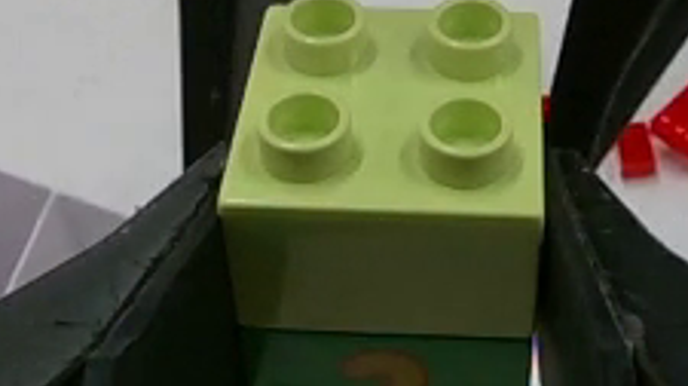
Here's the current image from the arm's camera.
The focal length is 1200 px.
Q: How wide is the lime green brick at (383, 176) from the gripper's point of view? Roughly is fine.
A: 3 centimetres
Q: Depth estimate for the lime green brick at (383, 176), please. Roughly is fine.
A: 12 centimetres
